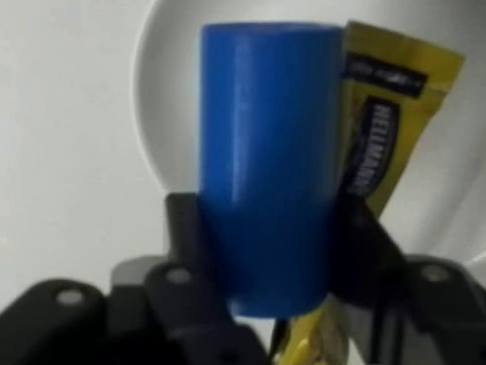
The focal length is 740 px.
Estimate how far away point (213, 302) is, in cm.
11.7
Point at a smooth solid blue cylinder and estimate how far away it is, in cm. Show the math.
Pixel: (271, 61)
Edge pixels: (268, 317), (272, 22)
Size in pixels = sqrt((272 - 268)^2 + (317 - 22)^2) = 295 px
Physical size ≈ 6.1 cm
Distance from the camera = focal length * physical size / size in pixels = 740 * 6.1 / 295 = 15.3 cm
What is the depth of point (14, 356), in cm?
10.3
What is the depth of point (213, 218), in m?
0.156
